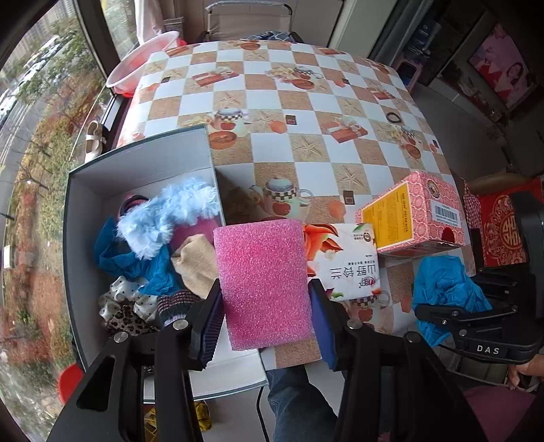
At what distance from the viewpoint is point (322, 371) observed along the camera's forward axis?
29.22 inches

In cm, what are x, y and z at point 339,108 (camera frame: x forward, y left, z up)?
(36.8, -15.4, 26.2)

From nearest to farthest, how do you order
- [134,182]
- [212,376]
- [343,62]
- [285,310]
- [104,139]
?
1. [285,310]
2. [212,376]
3. [134,182]
4. [343,62]
5. [104,139]

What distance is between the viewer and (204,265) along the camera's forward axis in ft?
0.69

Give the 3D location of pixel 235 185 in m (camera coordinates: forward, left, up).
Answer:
(0.299, 0.046, 0.068)

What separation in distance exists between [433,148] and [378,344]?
57.8cm

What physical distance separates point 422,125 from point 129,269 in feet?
2.40

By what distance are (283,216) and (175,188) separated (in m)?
0.15

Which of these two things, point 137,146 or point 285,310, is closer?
point 285,310

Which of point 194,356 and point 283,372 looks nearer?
point 194,356

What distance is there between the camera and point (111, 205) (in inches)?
10.40

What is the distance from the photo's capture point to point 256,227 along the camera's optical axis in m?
0.10

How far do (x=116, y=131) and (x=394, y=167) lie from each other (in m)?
1.12

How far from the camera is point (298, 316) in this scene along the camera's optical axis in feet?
0.34

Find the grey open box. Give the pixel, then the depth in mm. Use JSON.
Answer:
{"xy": [135, 149], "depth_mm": 205}

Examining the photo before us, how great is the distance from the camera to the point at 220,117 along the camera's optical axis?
0.33 metres

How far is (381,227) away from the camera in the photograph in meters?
0.23

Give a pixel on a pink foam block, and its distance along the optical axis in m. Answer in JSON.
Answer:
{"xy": [263, 282], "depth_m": 0.102}

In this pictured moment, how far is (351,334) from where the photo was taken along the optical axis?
0.07 meters
